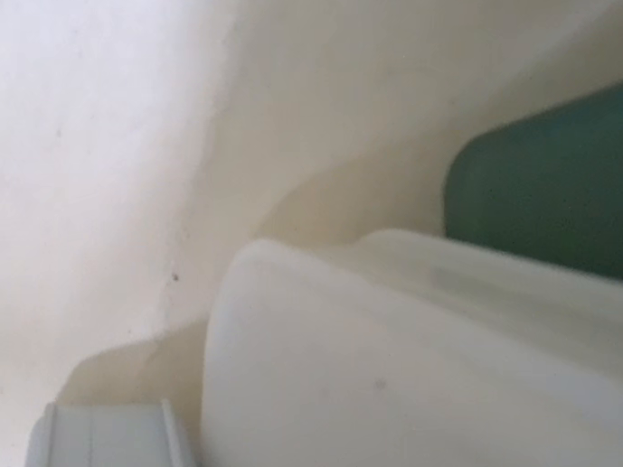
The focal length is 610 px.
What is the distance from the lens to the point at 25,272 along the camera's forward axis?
0.328 ft

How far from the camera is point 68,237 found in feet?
0.328

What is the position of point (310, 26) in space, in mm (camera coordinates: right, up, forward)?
(-2, 28, 103)

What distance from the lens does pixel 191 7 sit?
97mm

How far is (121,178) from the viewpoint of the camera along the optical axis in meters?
0.100

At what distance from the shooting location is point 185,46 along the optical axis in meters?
0.098

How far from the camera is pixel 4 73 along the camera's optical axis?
3.61 inches

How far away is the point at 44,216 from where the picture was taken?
9.8cm

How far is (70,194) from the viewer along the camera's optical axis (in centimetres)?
9.8

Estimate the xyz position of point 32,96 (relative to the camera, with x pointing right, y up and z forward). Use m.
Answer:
(-0.043, 0.021, 0.093)

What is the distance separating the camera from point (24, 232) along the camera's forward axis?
0.098 meters
